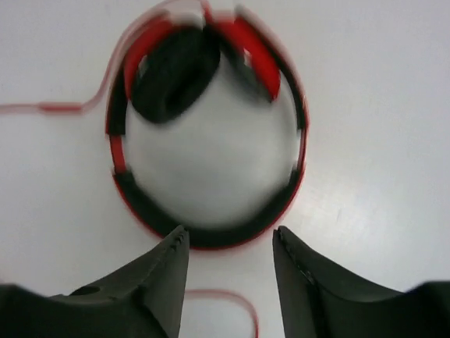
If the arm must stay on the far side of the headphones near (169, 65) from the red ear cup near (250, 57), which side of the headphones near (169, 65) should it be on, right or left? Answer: left
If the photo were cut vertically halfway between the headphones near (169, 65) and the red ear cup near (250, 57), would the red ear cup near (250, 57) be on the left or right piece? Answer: right
